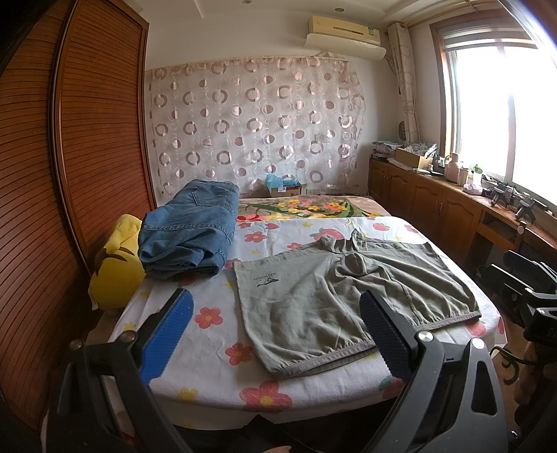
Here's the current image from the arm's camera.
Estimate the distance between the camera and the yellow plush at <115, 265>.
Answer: approximately 48.4 centimetres
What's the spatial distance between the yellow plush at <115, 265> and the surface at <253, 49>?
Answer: approximately 221.5 centimetres
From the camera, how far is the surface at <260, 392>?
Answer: approximately 18.6 centimetres
